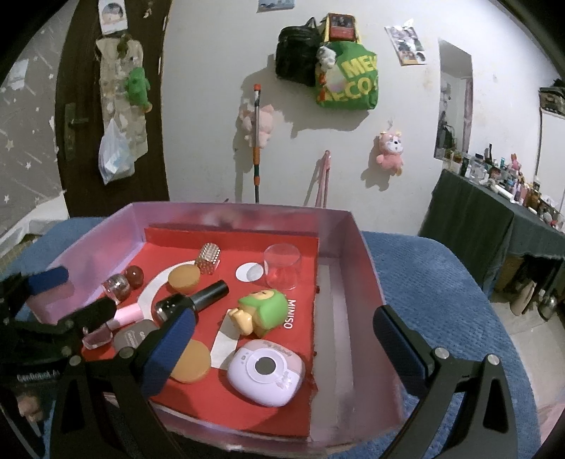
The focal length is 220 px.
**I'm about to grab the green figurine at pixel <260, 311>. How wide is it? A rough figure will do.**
32mm

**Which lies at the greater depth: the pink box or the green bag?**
the green bag

